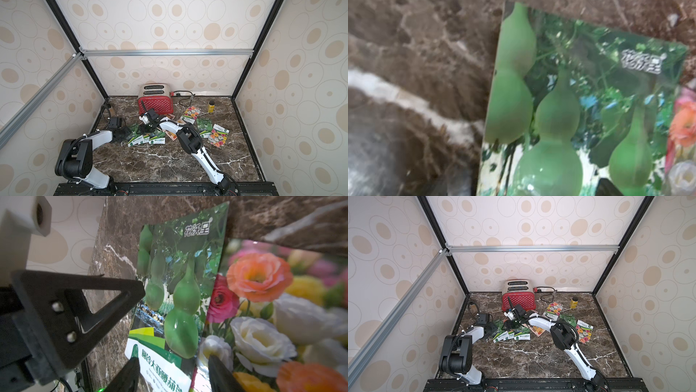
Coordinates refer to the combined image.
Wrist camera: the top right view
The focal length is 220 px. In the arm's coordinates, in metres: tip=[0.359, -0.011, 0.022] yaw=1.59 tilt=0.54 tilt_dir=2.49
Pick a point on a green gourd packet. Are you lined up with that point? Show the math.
Green gourd packet: pixel (562, 109)
Spot straight below the gripper: (509, 176)
Error right in the picture ≈ 0.030 m
Error up in the picture ≈ 0.028 m
Picture right, in the arm's axes = (cos(yaw), sin(yaw)) = (cos(1.59), sin(1.59)) = (-0.019, 1.000)
Picture up, in the arm's axes = (-sin(yaw), cos(yaw)) = (-1.000, -0.019)
Move = error right * picture right + error up * picture up = 0.030 * (-0.019, 1.000) + 0.028 * (-1.000, -0.019) = (-0.029, 0.029) m
Target = tip + move = (0.359, -0.011) + (-0.029, 0.029) = (0.330, 0.018) m
Distance to move = sqrt((-0.029)^2 + 0.029^2) = 0.041 m
Lined up (within 0.02 m)? 0.041 >= 0.02, so no
